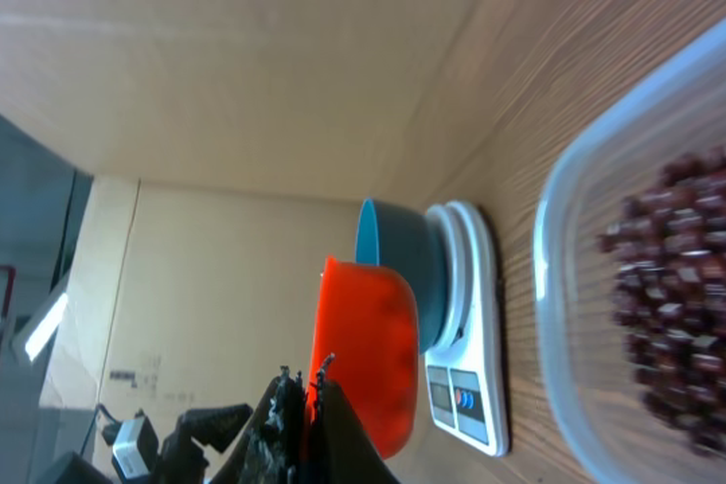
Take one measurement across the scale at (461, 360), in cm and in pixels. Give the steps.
True size ≈ 21.5 cm
Edges: (452, 202), (469, 444)
Size in pixels = √((469 − 452)² + (444 − 202)²) = 243 px
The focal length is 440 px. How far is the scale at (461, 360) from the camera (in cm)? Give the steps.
Distance from the camera = focal length × true size / size in pixels = 440 × 21.5 / 243 = 38.9 cm
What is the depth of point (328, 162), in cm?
95.6
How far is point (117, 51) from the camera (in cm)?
60.8
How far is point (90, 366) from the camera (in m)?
1.234
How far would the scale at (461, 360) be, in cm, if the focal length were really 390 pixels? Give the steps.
Distance from the camera = focal length × true size / size in pixels = 390 × 21.5 / 243 = 34.5 cm
